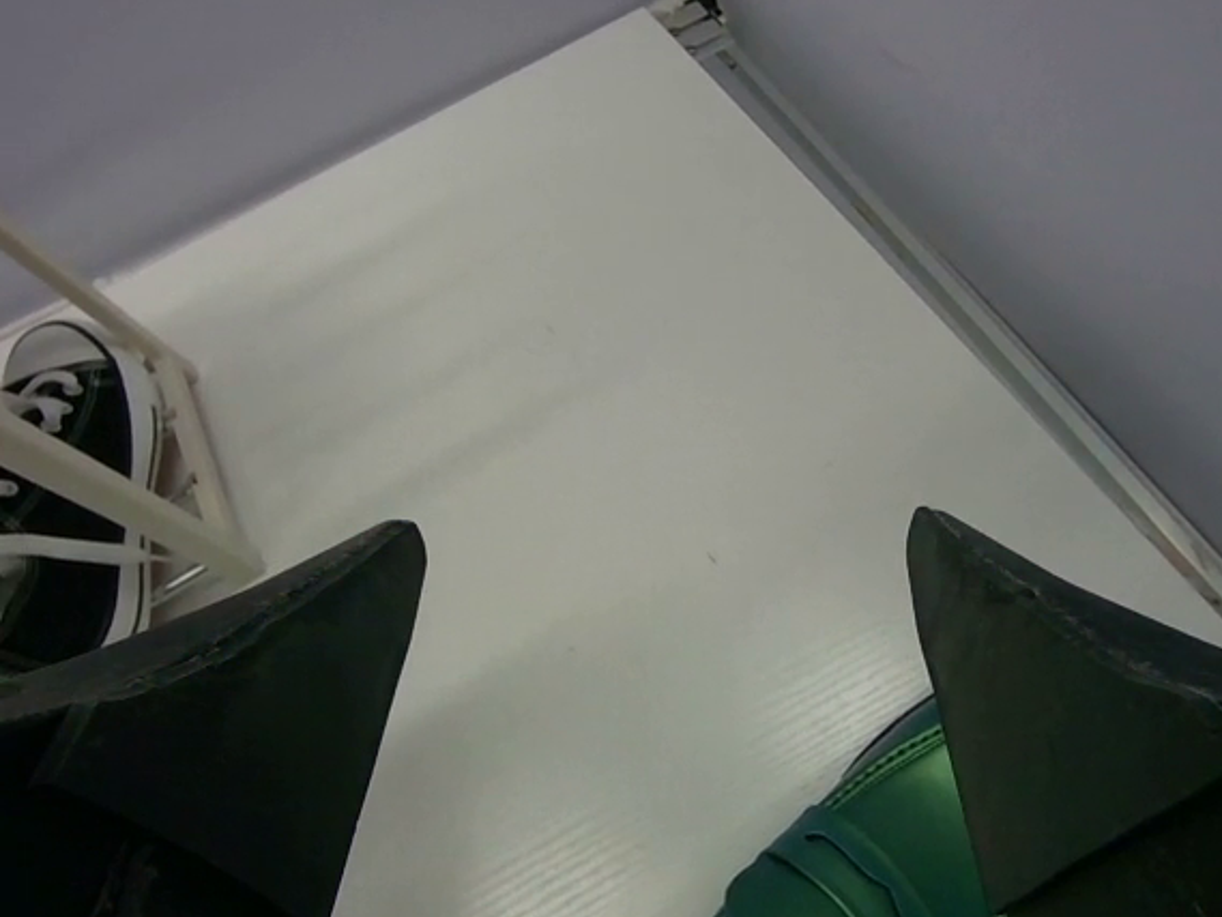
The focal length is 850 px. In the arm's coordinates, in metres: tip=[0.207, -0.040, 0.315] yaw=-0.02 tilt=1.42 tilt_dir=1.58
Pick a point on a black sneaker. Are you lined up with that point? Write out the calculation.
Black sneaker: pixel (74, 572)
Spot straight below the gripper: (797, 789)
Gap right in the image ~ -0.362 m
Gap up in the image ~ 0.104 m
Image right, in the arm's axes = (cos(yaw), sin(yaw)) = (cos(-0.02), sin(-0.02)) = (1.000, -0.020)
Image up, in the arm's axes = (-sin(yaw), cos(yaw)) = (0.020, 1.000)
Move = gap right * image right + gap up * image up = -0.362 * (1.000, -0.020) + 0.104 * (0.020, 1.000) = (-0.360, 0.111) m
New position = tip + move = (0.207, -0.040) + (-0.360, 0.111) = (-0.153, 0.071) m
Distance to move = sqrt((-0.360)**2 + 0.111**2) = 0.377 m
Lined up (within 0.02 m)? 0.377 >= 0.02, so no
